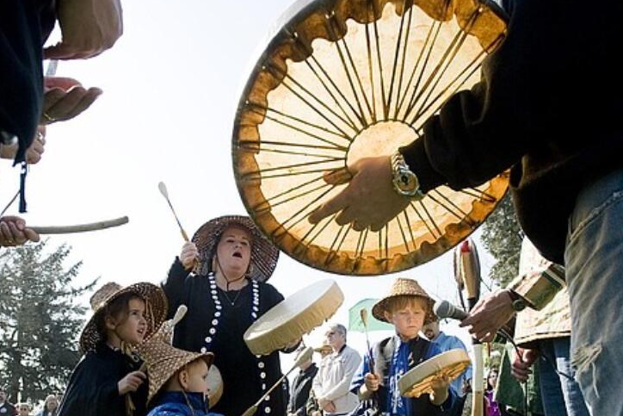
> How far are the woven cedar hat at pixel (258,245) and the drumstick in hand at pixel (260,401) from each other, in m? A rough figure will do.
around 1.1 metres
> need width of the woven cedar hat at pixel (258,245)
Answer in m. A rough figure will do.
around 0.4 metres
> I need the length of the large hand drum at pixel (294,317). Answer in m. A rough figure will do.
around 0.4 metres
